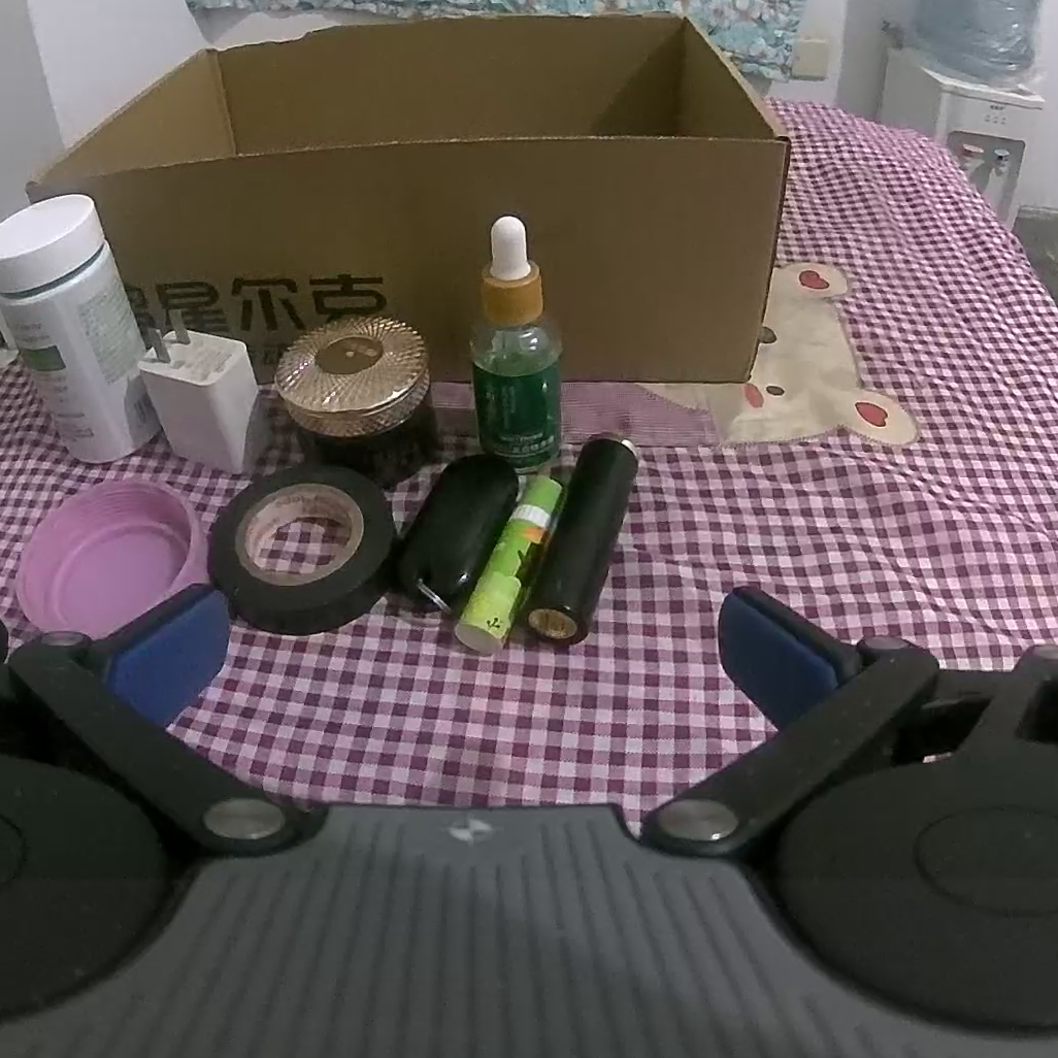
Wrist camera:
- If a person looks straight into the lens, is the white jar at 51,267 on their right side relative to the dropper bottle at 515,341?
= yes
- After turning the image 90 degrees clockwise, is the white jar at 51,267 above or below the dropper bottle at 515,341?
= above
